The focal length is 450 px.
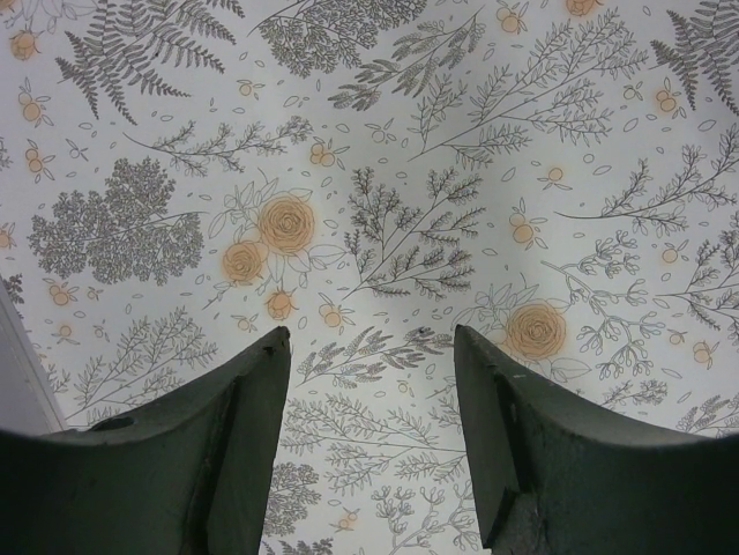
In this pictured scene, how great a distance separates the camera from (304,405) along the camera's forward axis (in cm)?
32.0

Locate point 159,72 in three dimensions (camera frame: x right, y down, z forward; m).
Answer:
(-0.146, -0.139, 0.303)

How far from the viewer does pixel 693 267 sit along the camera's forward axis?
28.6 cm

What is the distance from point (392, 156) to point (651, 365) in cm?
21.9

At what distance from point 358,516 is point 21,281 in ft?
0.99

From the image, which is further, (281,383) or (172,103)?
(172,103)

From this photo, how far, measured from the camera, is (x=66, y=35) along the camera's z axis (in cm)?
30.6

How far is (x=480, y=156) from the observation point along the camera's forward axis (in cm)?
29.0

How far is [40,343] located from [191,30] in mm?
250

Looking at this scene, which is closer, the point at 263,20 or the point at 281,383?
the point at 281,383

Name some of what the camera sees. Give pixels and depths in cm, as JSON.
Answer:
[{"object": "floral cloth", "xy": [380, 174], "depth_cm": 29.7}]

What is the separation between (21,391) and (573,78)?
1.477ft

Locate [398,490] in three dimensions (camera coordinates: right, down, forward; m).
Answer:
(0.016, 0.151, 0.320)

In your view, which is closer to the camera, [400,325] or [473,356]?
[473,356]

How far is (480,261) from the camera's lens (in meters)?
0.30

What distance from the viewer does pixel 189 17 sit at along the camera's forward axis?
29.7cm

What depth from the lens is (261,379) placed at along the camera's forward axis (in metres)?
0.11

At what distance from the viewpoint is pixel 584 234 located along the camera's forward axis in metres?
0.29
